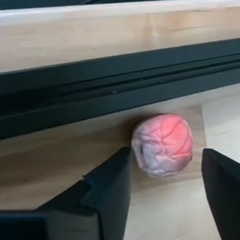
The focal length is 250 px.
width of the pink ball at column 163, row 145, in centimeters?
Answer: Just about 2.6 cm.
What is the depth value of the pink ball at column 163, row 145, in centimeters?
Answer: Around 10.2 cm.
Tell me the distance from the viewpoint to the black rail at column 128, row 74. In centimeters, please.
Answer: Close to 9.2 cm.
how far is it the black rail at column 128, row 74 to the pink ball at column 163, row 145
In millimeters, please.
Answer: That's roughly 32 mm.
